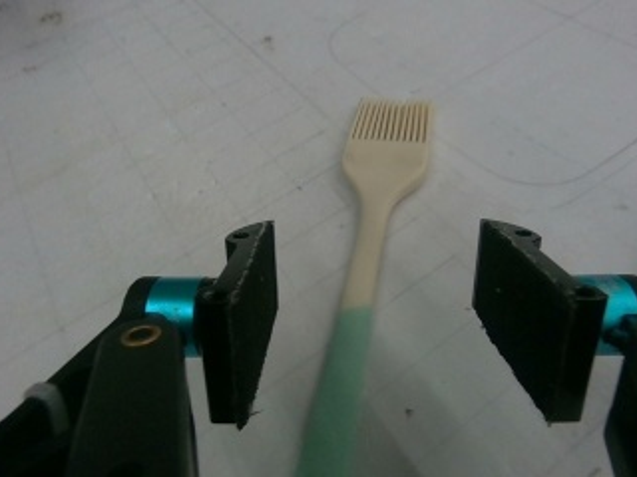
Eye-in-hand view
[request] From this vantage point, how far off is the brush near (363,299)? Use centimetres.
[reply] About 13.3 centimetres from the camera.
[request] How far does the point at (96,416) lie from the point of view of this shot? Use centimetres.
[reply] I'd estimate 5.1 centimetres.
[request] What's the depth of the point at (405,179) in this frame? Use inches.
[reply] That's 6.1 inches.
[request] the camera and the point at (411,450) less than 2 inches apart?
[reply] No
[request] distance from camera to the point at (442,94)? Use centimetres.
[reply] 18.3 centimetres.
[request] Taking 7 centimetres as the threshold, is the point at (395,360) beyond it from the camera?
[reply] Yes
